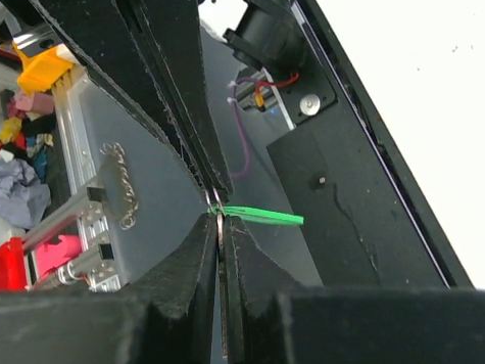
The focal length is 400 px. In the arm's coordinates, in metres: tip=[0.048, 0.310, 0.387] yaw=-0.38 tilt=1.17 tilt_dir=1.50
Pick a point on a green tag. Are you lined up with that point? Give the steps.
Green tag: at (257, 216)
Going straight down, the gripper lands at: (423, 241)
Offset right in the picture ~ 0.002 m
Offset up in the picture ~ 0.003 m
Picture right, in the arm's axes = (cos(yaw), sin(yaw)) = (cos(-0.38), sin(-0.38)) = (0.929, -0.371)
Picture up, in the arm's axes = (-sin(yaw), cos(yaw)) = (0.371, 0.929)
Move = offset right * picture right + offset up * picture up = 0.002 * (0.929, -0.371) + 0.003 * (0.371, 0.929) = (0.003, 0.002) m
New position = tip + move = (0.048, 0.310) + (0.003, 0.002) = (0.051, 0.312) m
Distance to move = sqrt(0.003**2 + 0.002**2) = 0.004 m
Lined up (within 0.02 m)? 0.004 < 0.02, so yes
